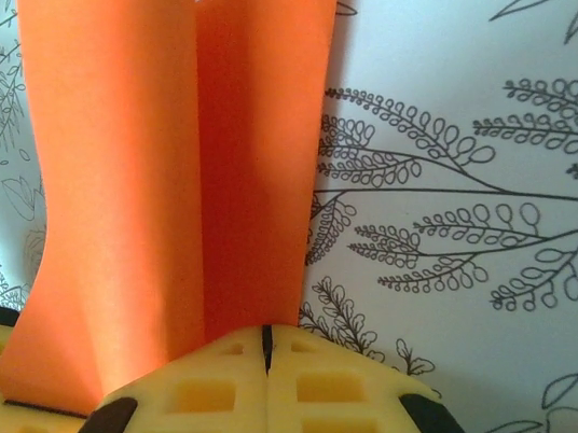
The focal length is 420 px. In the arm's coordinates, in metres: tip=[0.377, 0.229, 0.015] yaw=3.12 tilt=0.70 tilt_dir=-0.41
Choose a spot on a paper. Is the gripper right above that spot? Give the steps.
Paper: at (259, 144)
Spot straight below the gripper: (274, 342)
Error right in the picture: about 0.004 m
Error up in the picture: about 0.045 m
Picture right, in the arm's axes = (cos(yaw), sin(yaw)) = (cos(3.12), sin(3.12)) = (-1.000, 0.022)
Picture up, in the arm's axes = (-sin(yaw), cos(yaw)) = (-0.022, -1.000)
Move = error right * picture right + error up * picture up = 0.004 * (-1.000, 0.022) + 0.045 * (-0.022, -1.000) = (-0.005, -0.045) m
New position = tip + move = (0.377, 0.229) + (-0.005, -0.045) = (0.372, 0.184) m
Distance to move = sqrt((-0.005)^2 + (-0.045)^2) = 0.045 m
Lined up (within 0.02 m)? 0.045 >= 0.02, so no
